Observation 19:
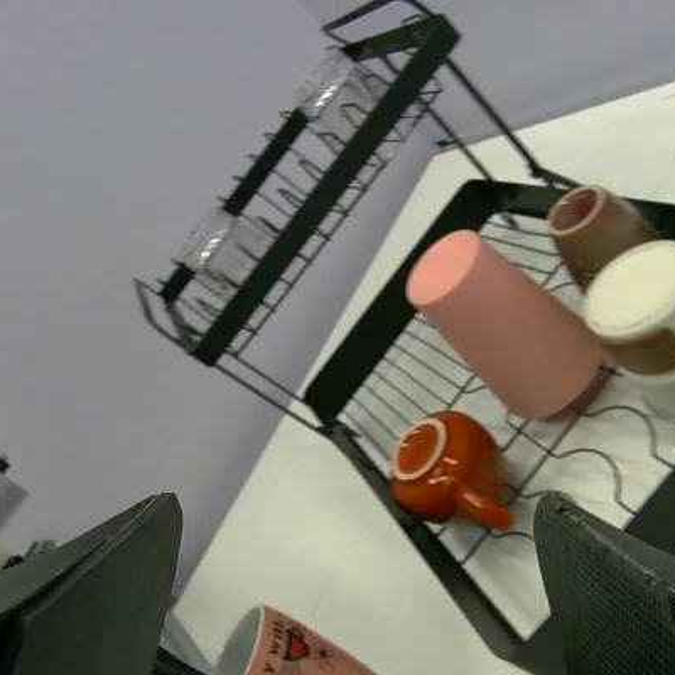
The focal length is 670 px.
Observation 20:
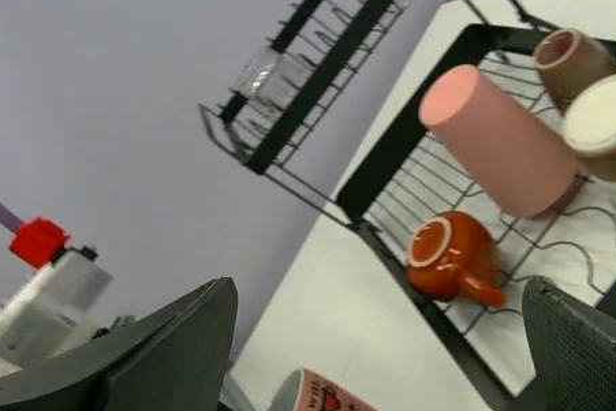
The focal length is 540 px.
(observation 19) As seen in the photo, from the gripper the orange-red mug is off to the right.
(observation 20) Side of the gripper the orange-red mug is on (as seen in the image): right
